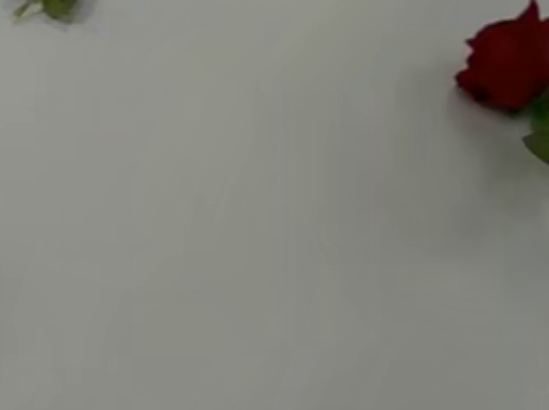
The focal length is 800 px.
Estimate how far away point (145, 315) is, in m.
0.43
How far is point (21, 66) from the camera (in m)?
0.50
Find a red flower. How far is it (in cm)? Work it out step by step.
Position in the image: (525, 58)
Edges: (500, 23), (540, 94)
Size in the image = sqrt((540 - 500)^2 + (94 - 23)^2) = 81 px
Actual size: about 5.7 cm
Distance = focal length * actual size / size in the image = 800 * 5.7 / 81 = 56.3 cm
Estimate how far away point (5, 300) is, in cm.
41.2
